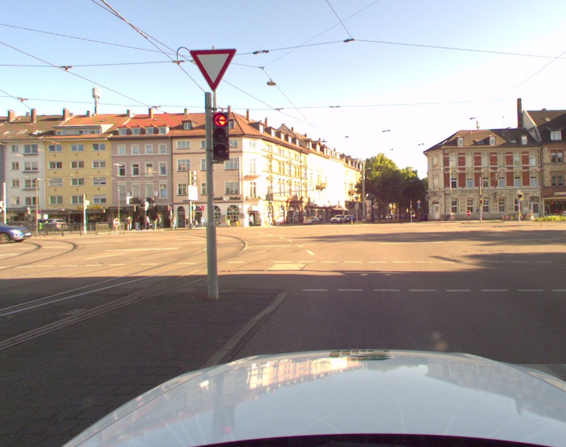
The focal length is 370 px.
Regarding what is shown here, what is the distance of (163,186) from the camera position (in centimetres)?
6353

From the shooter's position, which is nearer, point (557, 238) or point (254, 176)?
point (557, 238)

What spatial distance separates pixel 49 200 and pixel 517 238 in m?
69.7

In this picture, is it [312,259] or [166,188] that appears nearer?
[312,259]

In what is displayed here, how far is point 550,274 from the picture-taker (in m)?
7.54

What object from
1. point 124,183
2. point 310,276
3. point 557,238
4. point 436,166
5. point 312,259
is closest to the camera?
point 310,276

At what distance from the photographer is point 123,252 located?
53.1 feet

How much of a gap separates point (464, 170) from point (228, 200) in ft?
122

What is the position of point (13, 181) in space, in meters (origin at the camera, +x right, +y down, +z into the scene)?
(-42.01, -6.90, 68.85)

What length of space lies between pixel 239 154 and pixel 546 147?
1889 inches

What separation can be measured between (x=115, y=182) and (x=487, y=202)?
58864 millimetres

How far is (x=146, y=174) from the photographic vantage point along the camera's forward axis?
63.8 m

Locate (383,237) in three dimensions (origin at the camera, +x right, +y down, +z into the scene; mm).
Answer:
(5522, 753, 19290)

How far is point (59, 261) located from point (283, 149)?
2219 inches

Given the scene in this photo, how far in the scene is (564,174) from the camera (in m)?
49.3

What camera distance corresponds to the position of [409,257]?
11164mm

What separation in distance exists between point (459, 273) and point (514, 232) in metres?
15.4

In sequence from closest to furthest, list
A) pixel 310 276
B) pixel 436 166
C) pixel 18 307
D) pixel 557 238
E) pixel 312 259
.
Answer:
pixel 18 307 < pixel 310 276 < pixel 312 259 < pixel 557 238 < pixel 436 166

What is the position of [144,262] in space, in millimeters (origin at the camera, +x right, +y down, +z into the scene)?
(-4042, 1165, 12338)

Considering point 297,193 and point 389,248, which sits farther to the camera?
point 297,193

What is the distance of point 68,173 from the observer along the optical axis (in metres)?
66.2

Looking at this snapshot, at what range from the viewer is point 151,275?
962cm

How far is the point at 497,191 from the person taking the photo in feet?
168
